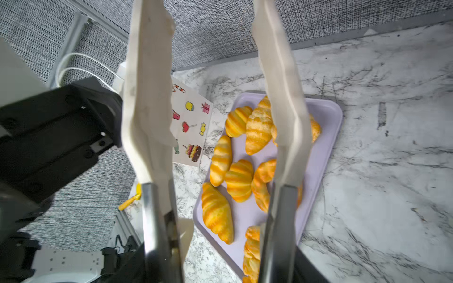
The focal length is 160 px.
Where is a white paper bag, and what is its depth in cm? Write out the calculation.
Position in the image: (191, 122)
Endpoints: (190, 165), (192, 89)
Span in the image = √((192 − 190)² + (165 − 89)²) = 76 px
Real span ≈ 22.0 cm
Distance = focal length × real span / span in the image = 160 × 22.0 / 76 = 46.3 cm
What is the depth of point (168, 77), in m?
0.09
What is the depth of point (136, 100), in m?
0.06
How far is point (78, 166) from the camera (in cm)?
14.8
